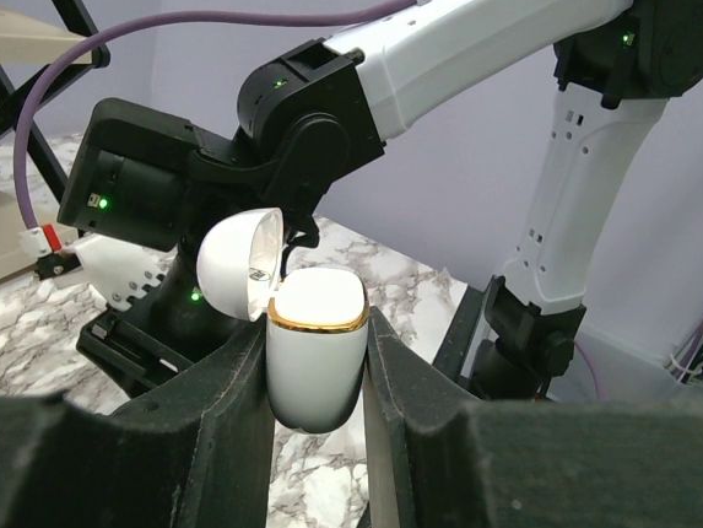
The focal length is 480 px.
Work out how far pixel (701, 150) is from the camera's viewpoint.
24.8 inches.
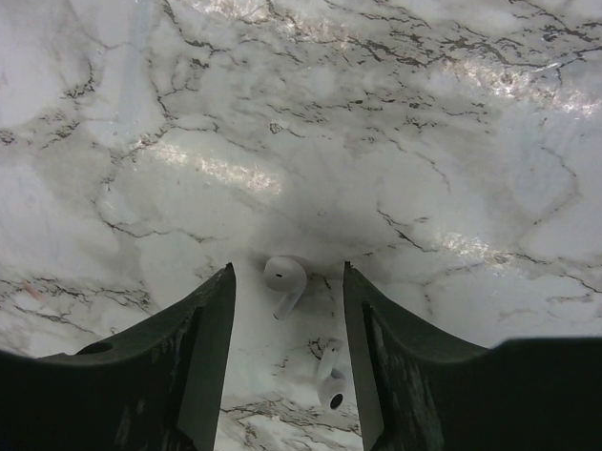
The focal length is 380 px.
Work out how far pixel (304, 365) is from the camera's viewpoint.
7.1 inches.
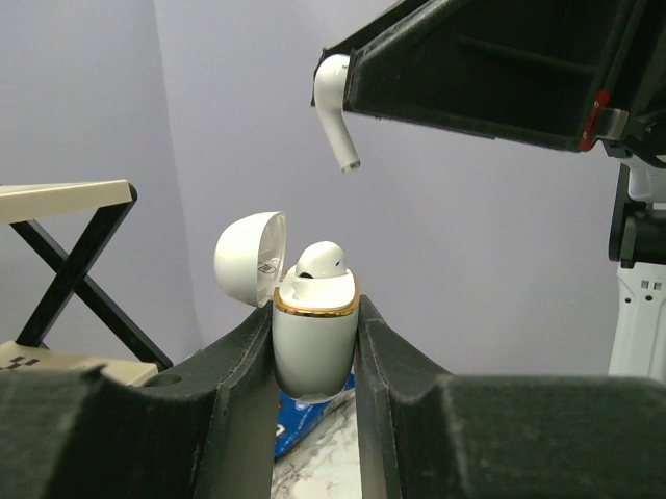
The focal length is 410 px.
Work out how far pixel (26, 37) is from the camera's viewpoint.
23.8 inches.
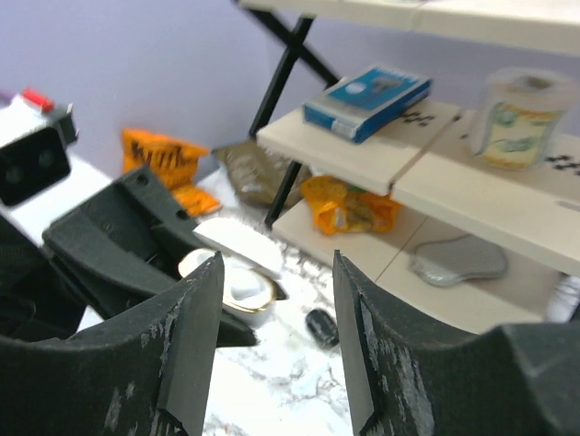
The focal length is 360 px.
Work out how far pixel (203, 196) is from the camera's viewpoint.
31.4 inches.
